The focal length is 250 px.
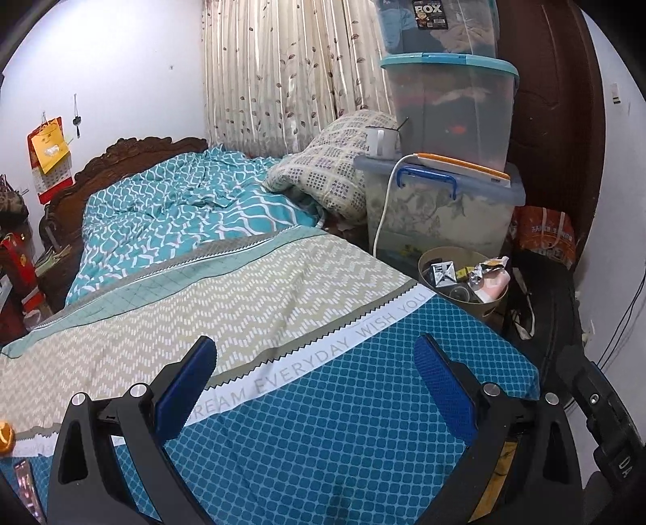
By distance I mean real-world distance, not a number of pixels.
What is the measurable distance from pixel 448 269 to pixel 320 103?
1.306 meters

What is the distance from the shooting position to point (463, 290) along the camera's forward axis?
1.341ft

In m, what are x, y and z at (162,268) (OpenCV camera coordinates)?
(-0.386, -0.009, 0.536)

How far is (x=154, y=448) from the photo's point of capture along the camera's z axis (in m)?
0.041

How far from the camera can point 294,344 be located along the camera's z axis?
0.342m

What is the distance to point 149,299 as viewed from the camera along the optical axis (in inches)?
18.33

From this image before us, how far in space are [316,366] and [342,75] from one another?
1431 millimetres

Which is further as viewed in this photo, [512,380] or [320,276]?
[320,276]

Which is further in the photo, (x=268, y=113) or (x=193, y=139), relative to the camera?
(x=193, y=139)

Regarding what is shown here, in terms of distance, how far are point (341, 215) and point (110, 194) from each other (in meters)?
1.800

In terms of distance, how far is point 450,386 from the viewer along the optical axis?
2.96 inches

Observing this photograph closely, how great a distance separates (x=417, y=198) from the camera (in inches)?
22.23

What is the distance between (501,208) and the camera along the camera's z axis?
0.437 metres

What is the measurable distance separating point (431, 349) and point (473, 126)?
0.600 m

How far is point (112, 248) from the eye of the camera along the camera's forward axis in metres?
0.762

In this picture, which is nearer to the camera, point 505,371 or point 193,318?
point 505,371

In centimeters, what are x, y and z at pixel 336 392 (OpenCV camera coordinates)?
(2.4, 14.3, 27.0)

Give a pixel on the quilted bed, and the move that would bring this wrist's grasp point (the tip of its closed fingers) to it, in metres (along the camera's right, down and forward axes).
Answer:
(323, 423), offset (0.008, 0.132, 0.106)
